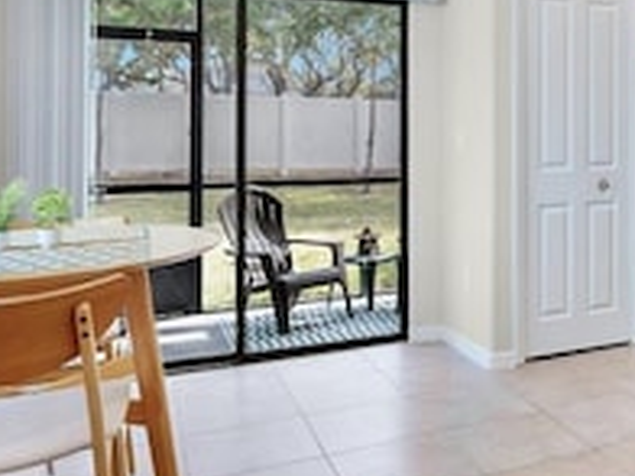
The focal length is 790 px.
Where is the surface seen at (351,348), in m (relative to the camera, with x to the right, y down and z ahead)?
(0.25, 0.59, 4.64)

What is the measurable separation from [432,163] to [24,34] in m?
2.04

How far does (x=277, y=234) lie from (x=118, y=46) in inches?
48.6

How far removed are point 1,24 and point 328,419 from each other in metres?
2.27

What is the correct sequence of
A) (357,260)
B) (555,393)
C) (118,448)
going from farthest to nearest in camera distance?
(357,260) → (555,393) → (118,448)

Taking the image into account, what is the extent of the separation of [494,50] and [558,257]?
45.4 inches

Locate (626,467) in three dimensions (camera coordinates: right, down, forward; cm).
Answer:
(111, 83, 278)

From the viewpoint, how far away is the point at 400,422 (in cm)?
349

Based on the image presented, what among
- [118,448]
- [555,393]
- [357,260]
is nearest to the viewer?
[118,448]

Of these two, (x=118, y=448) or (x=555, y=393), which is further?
(x=555, y=393)

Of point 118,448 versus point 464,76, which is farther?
point 464,76

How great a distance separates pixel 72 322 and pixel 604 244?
9.92 feet

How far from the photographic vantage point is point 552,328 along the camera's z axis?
4.12 m

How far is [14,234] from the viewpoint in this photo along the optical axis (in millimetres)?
2736

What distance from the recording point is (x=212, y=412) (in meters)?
3.87

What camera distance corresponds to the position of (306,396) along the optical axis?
3.95 metres

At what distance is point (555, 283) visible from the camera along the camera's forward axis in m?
4.11

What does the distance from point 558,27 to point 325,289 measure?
2.04 meters

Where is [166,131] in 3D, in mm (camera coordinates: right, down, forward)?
(-675, -566, 4430)

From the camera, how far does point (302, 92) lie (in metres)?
4.50

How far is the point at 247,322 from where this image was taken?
473 centimetres

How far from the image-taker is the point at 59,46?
4055mm

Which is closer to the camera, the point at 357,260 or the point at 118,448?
the point at 118,448
